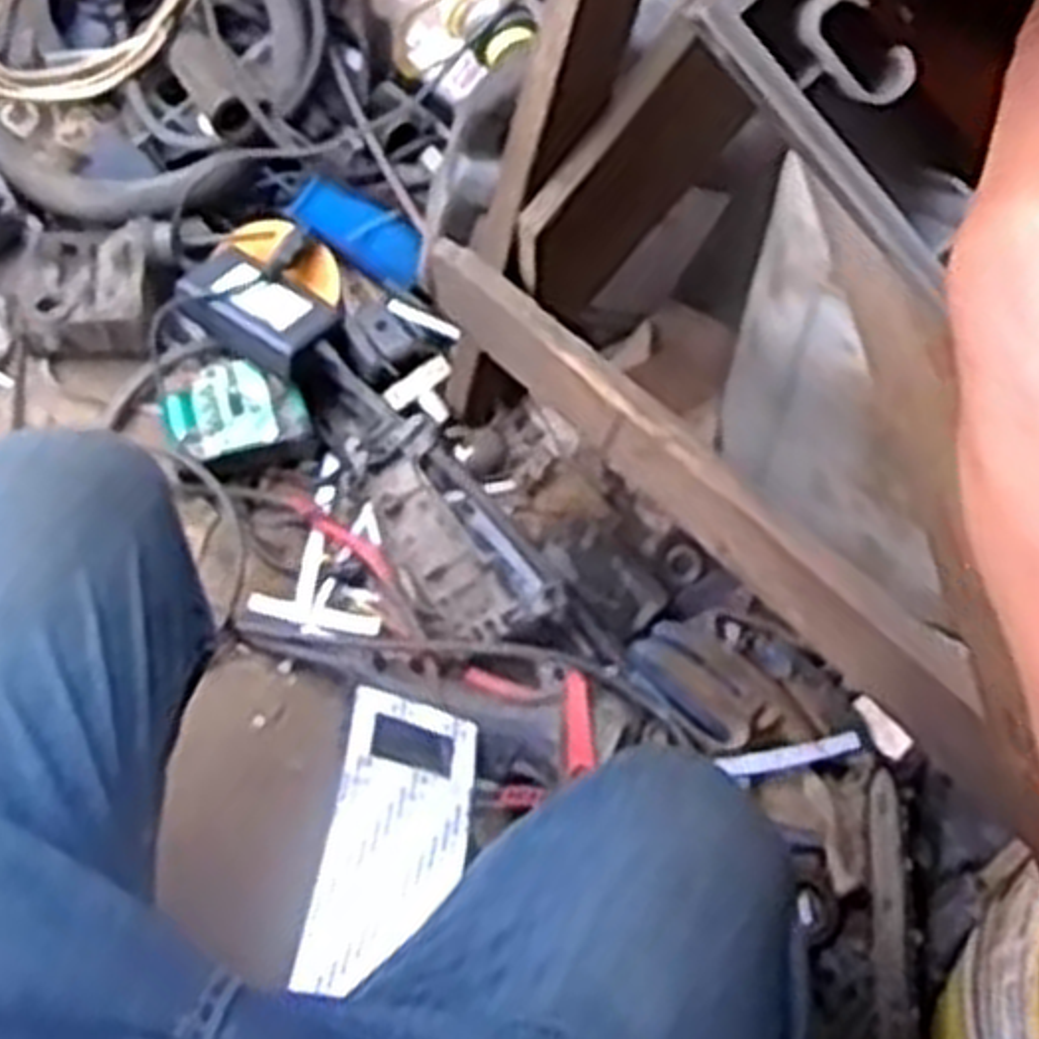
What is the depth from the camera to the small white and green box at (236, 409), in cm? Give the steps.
Edge pixels: (158, 415), (309, 415)
Actual size across the line of sight ≈ 10.4 cm
Size in pixels = 309 - 158 = 151 px
Focal length ≈ 1560 px
Distance = focal length × actual size / size in pixels = 1560 × 10.4 / 151 = 107.4 cm
